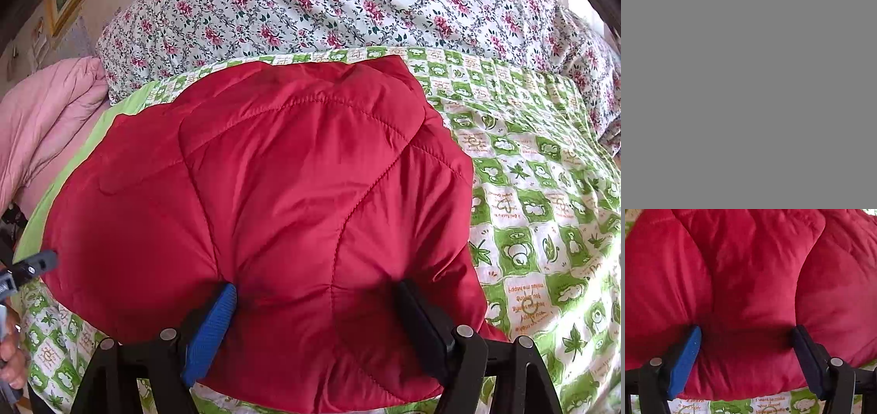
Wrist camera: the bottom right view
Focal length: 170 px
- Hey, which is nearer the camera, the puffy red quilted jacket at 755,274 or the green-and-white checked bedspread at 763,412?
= puffy red quilted jacket
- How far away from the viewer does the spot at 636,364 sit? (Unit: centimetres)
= 9.9
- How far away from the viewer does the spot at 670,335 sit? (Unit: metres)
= 0.105
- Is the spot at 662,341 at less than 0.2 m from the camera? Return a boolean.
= True
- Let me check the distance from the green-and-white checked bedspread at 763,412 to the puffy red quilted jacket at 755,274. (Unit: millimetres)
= 138
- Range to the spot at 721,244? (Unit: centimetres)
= 12.1
